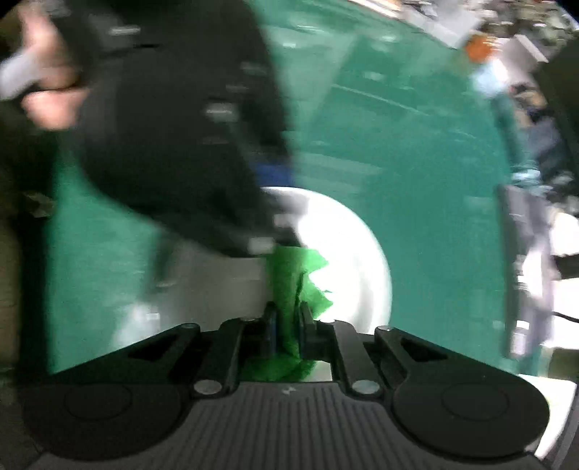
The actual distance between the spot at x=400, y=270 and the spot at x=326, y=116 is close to eighteen centimetres.
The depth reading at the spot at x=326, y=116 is twenty-six centimetres.
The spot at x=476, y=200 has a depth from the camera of thirty centimetres.
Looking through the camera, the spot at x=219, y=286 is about twenty-one centimetres away.
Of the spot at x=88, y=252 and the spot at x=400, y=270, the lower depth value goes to the spot at x=88, y=252.
